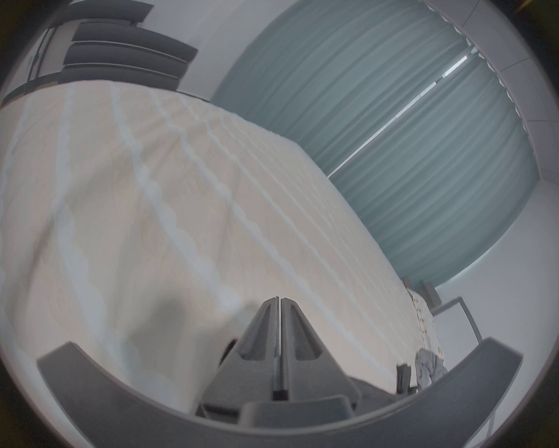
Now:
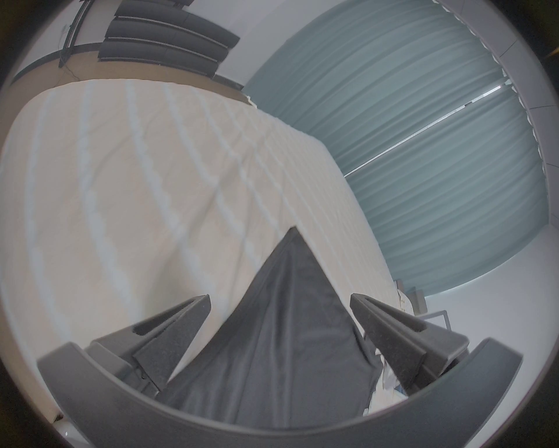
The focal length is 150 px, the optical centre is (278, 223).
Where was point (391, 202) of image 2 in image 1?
[382, 196]
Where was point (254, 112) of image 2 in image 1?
[199, 103]
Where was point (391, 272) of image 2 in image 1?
[395, 270]
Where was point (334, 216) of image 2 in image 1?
[328, 224]
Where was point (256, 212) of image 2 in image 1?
[153, 251]
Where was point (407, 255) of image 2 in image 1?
[408, 249]
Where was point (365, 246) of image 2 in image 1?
[369, 252]
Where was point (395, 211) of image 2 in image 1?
[388, 205]
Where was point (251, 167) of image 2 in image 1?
[164, 162]
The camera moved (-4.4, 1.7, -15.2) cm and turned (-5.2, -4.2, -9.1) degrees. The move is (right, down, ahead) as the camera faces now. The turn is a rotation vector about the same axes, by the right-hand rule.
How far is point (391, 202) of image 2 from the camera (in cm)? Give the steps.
Match in image 1: (382, 196)
Lens distortion: too large to triangulate
Depth by eye ≈ 118.2 cm
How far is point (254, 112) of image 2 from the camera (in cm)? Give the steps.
Match in image 1: (199, 103)
Lens distortion: too large to triangulate
Depth by eye ≈ 41.6 cm
